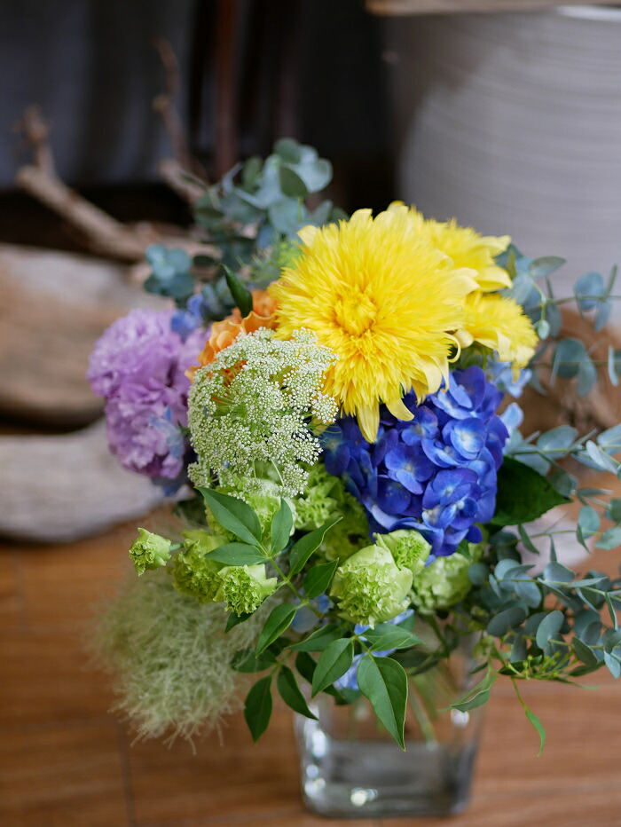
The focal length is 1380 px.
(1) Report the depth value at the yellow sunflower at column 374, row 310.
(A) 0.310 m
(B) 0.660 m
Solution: B
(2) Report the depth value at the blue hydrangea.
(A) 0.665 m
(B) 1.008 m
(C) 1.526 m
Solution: A
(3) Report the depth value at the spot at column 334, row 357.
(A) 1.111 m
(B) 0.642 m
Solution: B
